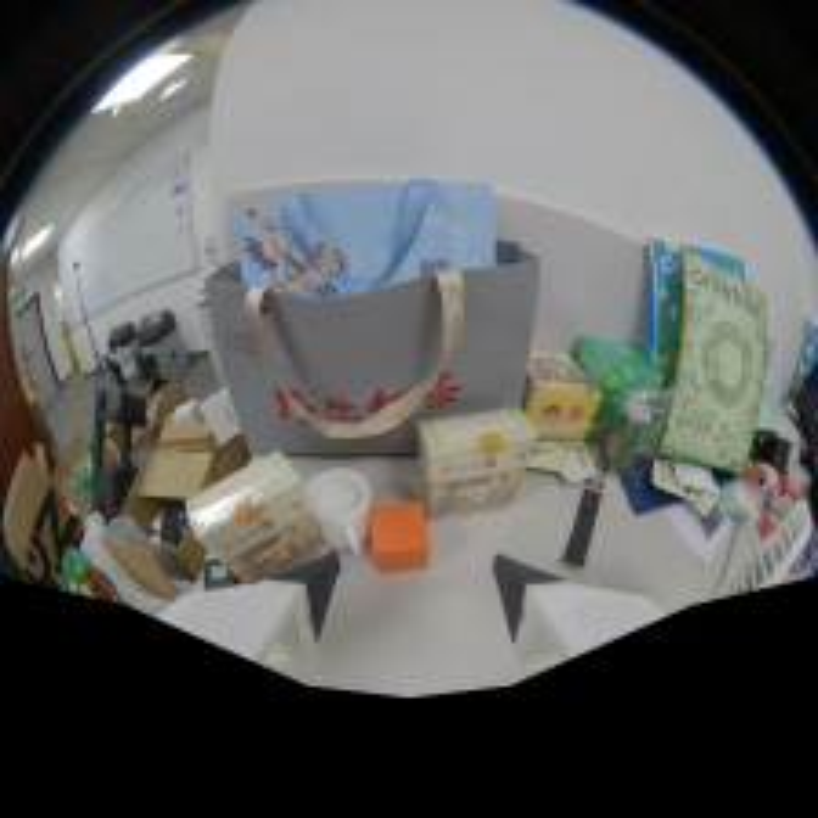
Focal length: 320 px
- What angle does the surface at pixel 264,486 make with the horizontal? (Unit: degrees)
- 4 deg
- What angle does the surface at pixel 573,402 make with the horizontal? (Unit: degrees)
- 88 deg
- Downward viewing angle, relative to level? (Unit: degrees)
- 36 deg
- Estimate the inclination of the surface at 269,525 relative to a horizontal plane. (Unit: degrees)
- 87 deg
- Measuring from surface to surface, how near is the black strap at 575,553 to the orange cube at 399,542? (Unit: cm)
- 14 cm
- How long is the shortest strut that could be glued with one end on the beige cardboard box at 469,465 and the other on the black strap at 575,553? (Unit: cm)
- 7 cm
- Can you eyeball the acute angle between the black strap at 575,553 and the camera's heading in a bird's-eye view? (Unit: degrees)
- 37 deg
